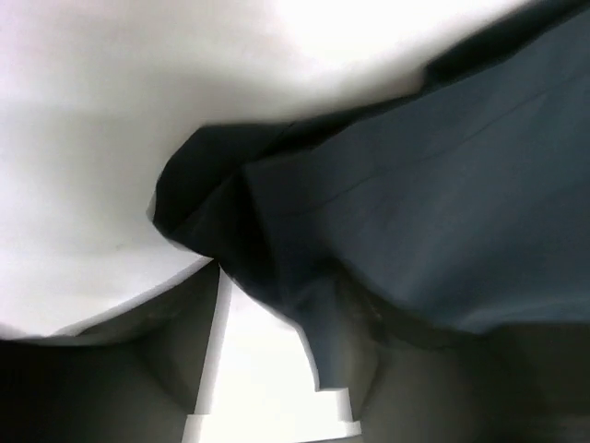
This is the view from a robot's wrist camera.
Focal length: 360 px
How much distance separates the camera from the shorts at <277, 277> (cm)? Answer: 16.9
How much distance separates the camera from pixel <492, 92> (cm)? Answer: 13.3
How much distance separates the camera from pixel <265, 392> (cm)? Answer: 29.5
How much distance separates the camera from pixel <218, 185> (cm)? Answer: 14.1
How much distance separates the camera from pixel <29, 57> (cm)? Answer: 10.2
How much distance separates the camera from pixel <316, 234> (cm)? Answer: 16.1
